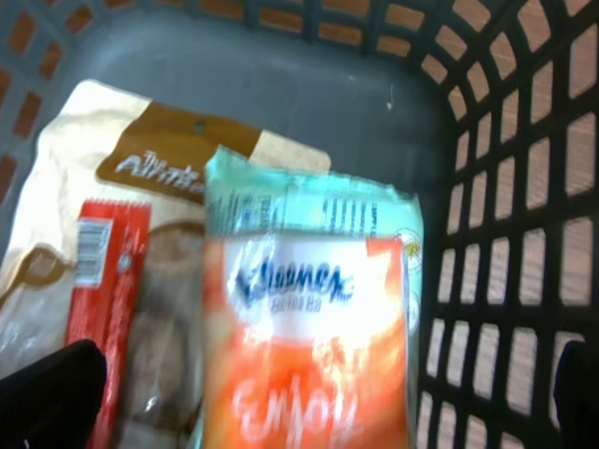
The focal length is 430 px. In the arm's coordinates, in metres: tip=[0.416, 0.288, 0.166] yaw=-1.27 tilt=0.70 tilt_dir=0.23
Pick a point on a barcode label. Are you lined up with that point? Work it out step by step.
Barcode label: at (92, 229)
Going straight down, the gripper lands at: (318, 361)
Gap right in the image ≈ -0.107 m
Gap up in the image ≈ 0.051 m
Image right, in the arm's axes = (cos(yaw), sin(yaw)) = (cos(-1.27), sin(-1.27)) = (0.296, -0.955)
Image up, in the arm's axes = (-sin(yaw), cos(yaw)) = (0.955, 0.296)
Move = gap right × image right + gap up × image up = -0.107 × (0.296, -0.955) + 0.051 × (0.955, 0.296) = (0.017, 0.117) m
Target = tip + move = (0.416, 0.288) + (0.017, 0.117) = (0.433, 0.405) m
Length of the move = √(0.017² + 0.117²) = 0.118 m
Lined up (within 0.02 m)? 0.118 ≥ 0.02, so no
